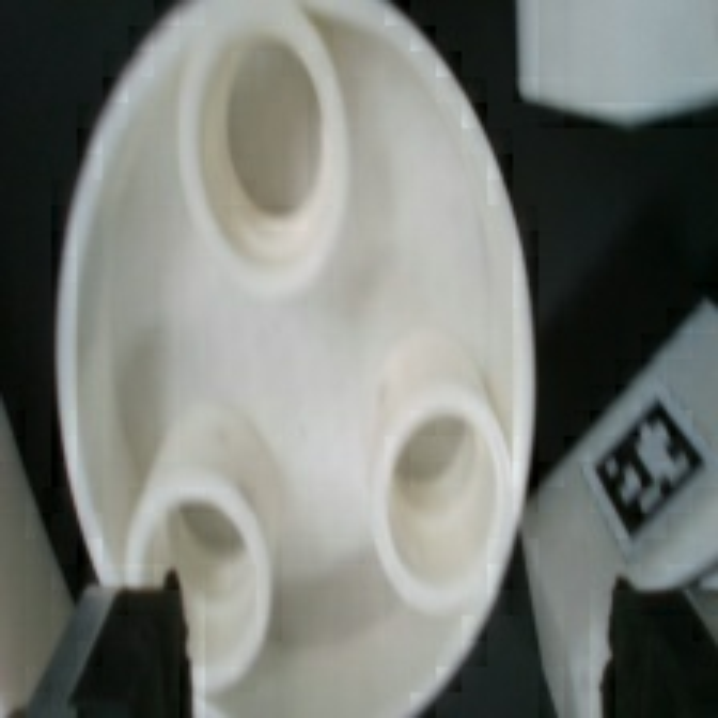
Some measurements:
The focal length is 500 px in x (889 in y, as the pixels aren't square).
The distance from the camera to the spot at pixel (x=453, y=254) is 12.5 cm.
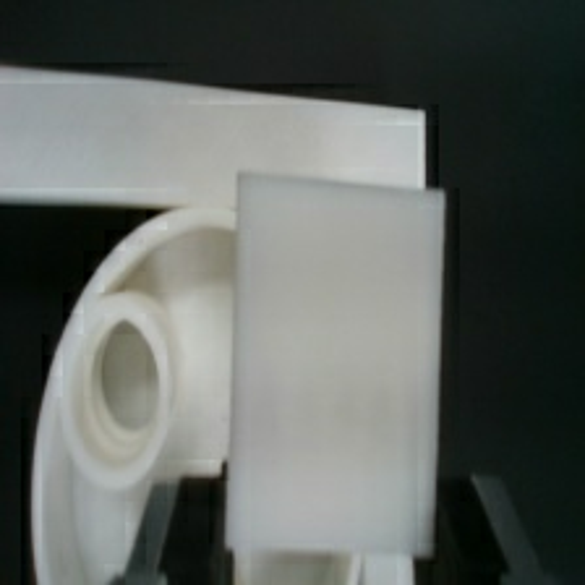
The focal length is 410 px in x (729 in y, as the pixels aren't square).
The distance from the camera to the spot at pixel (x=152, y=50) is 15.1 cm.
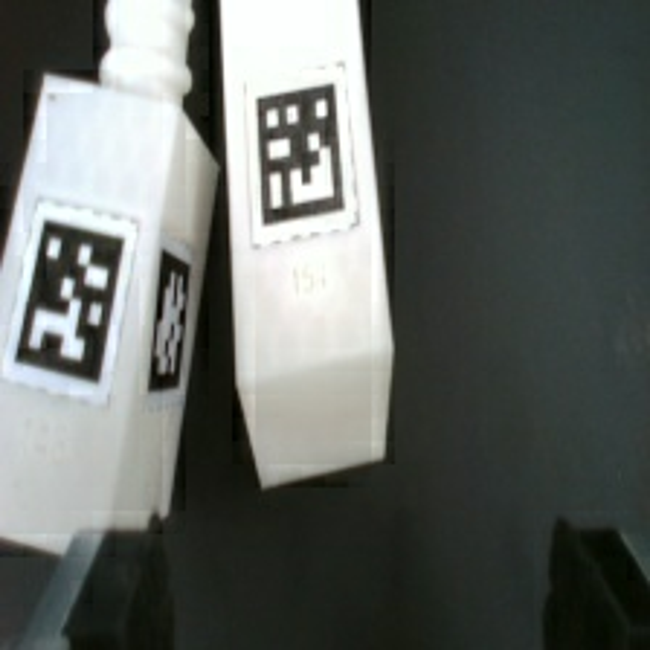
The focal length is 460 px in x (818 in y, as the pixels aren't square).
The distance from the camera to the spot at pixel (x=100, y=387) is 10.3 cm.
